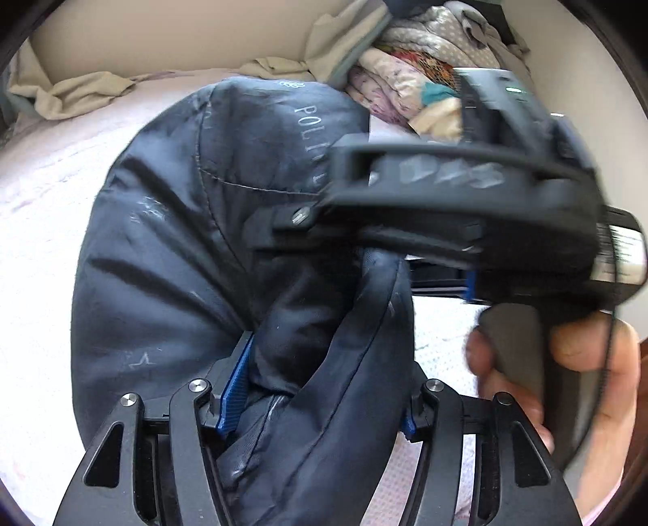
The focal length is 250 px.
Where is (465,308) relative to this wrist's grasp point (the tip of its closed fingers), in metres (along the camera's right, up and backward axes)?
(0.210, -0.012, -0.169)

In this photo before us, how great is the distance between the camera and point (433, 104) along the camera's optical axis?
45.0 centimetres

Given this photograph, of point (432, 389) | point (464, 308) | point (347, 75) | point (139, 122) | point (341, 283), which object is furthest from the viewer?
point (347, 75)

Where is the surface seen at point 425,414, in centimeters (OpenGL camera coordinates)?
(3.7, -4.7, -6.8)

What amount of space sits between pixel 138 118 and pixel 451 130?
737 millimetres

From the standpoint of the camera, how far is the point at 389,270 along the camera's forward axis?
3.81 inches

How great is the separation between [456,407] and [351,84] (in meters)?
0.848

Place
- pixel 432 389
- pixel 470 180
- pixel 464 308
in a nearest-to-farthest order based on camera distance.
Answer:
pixel 470 180 < pixel 432 389 < pixel 464 308

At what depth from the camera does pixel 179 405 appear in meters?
0.064

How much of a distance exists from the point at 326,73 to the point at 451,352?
2.510 ft

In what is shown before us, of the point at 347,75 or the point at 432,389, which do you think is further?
the point at 347,75

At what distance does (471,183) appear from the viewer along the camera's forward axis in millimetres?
49

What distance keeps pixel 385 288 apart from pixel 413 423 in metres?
0.052

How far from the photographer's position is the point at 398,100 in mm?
484

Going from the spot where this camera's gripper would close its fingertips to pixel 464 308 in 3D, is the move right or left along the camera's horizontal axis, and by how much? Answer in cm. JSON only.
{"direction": "right", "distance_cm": 20.7}

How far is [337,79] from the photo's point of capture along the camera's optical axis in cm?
56.9

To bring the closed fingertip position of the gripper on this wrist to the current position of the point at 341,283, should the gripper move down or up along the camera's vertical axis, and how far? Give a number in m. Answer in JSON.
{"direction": "up", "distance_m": 0.031}

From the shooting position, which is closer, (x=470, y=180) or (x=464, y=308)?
(x=470, y=180)

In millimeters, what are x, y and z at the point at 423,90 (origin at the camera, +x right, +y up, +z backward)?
(263, 454, -438)

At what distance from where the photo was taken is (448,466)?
1.68 inches

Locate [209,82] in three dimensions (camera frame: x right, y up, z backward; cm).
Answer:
(-30.4, 55.4, -50.1)

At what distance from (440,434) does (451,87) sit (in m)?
0.734

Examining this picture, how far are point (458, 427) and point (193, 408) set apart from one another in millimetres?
82

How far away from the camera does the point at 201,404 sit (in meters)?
0.070

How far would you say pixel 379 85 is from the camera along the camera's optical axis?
52.7 cm

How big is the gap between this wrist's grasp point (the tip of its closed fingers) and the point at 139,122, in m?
0.572

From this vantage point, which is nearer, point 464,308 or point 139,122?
point 464,308
